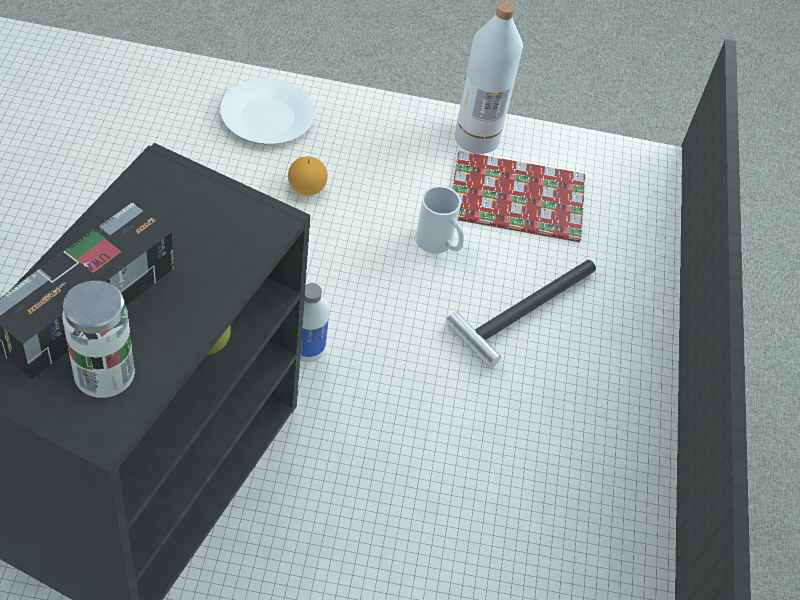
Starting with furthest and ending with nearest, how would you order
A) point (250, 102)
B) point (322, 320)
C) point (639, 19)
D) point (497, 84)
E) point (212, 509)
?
point (639, 19) > point (250, 102) > point (497, 84) > point (322, 320) > point (212, 509)

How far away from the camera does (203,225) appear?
148.1cm

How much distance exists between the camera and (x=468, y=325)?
1.97 meters

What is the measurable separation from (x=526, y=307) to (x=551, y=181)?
318mm

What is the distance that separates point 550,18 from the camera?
358.3 centimetres

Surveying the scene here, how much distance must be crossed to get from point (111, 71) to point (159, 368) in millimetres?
1102

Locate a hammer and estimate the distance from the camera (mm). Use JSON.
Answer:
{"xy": [513, 313], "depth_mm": 1992}

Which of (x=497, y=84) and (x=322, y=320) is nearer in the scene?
(x=322, y=320)

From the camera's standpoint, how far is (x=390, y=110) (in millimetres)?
2295

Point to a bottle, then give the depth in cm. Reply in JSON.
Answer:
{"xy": [489, 82], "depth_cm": 210.9}

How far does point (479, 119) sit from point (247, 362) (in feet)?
2.74

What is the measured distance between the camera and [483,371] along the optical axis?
1943 mm

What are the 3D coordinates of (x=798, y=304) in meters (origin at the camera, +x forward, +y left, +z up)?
(2.993, -1.002, -0.011)

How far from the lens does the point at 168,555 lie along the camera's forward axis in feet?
5.50

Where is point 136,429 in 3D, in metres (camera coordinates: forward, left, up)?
(1.294, 0.286, -0.141)

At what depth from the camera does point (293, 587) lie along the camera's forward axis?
1.68 meters

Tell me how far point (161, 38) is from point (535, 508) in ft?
6.76

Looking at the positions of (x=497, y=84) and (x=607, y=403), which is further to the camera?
(x=497, y=84)

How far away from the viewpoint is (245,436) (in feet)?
5.92
